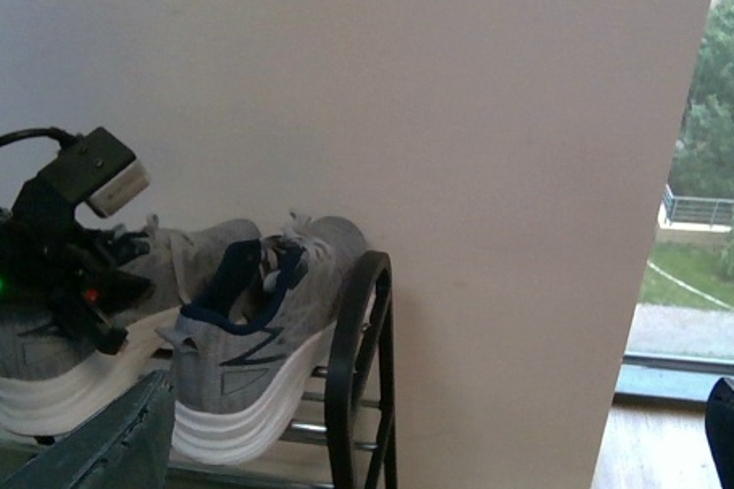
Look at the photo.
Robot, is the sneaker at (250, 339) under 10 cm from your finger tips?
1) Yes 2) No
2
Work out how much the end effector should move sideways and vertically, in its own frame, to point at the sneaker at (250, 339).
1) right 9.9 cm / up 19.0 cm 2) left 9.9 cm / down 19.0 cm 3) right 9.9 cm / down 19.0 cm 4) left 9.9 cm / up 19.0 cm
2
